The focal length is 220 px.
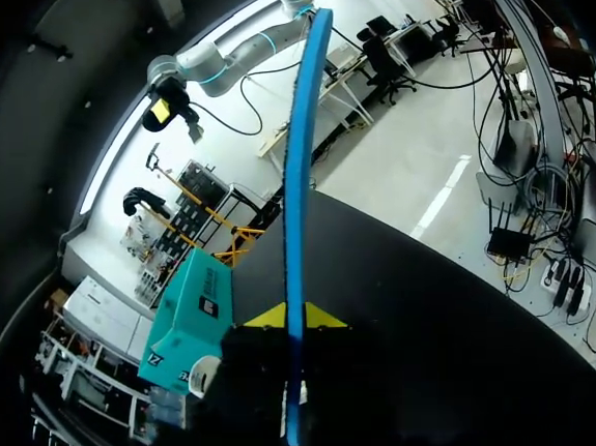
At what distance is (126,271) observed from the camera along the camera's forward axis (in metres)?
2.98

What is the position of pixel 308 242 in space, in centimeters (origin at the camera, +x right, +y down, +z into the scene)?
(2.4, 4.5, 50.0)

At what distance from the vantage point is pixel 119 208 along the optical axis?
105.29 inches

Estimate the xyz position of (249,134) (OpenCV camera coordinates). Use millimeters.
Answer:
(-641, -1189, 2690)

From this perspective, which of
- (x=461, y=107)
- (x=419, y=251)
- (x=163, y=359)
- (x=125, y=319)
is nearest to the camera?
(x=419, y=251)

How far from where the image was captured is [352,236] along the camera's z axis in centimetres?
39.7

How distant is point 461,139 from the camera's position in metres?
1.25

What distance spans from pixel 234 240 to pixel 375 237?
2.70m

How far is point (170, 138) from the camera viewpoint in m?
2.56

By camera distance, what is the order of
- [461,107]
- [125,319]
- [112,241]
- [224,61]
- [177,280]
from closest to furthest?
[224,61] < [177,280] < [461,107] < [125,319] < [112,241]

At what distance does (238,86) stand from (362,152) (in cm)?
194.4

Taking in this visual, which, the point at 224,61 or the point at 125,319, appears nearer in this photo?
the point at 224,61

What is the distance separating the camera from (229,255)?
2.73 metres

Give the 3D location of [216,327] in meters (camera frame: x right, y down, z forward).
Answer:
(-0.190, 0.244, 0.443)

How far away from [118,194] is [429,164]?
159.09 inches

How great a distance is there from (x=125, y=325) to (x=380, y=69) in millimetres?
5095

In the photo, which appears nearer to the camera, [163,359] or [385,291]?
[385,291]

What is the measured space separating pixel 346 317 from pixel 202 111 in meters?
3.17

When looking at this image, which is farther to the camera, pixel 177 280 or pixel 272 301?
pixel 177 280

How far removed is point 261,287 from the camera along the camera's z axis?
52.3 centimetres

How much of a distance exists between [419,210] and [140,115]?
3.46 m

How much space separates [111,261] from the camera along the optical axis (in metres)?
2.77

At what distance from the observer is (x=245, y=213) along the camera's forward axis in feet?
10.84
